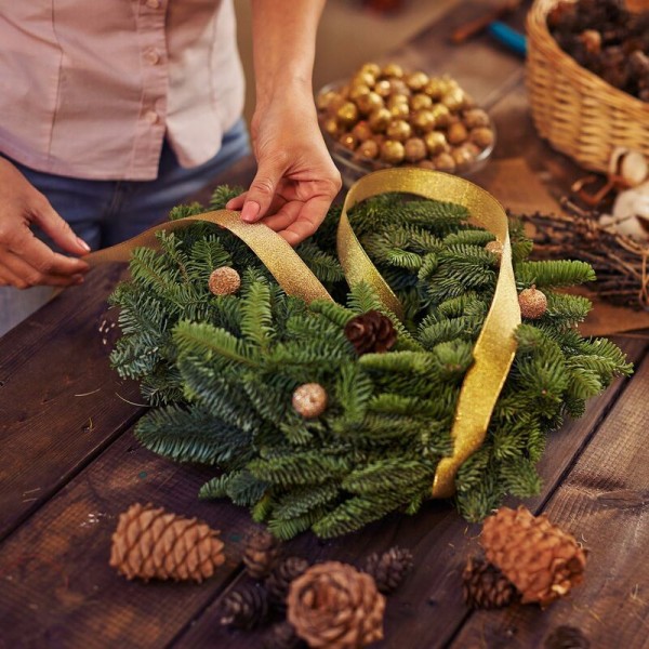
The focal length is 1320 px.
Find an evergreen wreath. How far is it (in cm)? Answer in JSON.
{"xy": [366, 395], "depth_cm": 95.9}
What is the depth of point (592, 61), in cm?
135.6
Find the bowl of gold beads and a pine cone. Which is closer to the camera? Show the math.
Bowl of gold beads: pixel (402, 123), depth: about 130.8 cm
Pine cone: pixel (163, 545), depth: about 94.7 cm
Depths: 94.7 < 130.8
Closer: pine cone
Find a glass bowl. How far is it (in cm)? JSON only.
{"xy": [368, 166], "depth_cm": 131.2}
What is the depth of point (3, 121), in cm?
123.2
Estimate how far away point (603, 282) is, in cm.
122.1
